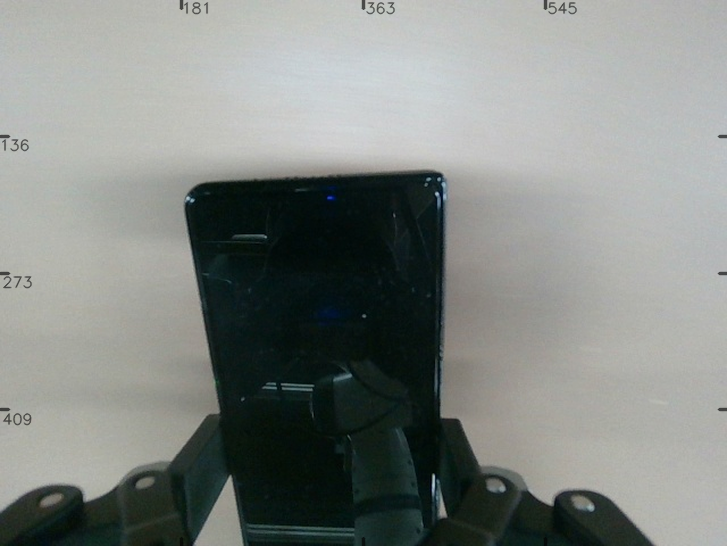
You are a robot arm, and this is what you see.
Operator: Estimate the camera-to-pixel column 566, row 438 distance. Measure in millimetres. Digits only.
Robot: 209
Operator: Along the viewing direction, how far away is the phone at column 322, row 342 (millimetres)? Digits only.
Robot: 134
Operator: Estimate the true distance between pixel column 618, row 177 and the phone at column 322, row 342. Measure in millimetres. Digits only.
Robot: 135
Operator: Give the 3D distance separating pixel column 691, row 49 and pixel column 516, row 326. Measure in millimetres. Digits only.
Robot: 126
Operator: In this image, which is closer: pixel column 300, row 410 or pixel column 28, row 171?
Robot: pixel column 300, row 410
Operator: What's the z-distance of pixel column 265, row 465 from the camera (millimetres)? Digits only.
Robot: 147
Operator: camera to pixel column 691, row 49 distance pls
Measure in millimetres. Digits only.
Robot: 167
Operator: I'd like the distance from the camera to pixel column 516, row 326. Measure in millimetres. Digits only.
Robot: 192
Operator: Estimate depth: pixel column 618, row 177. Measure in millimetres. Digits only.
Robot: 175
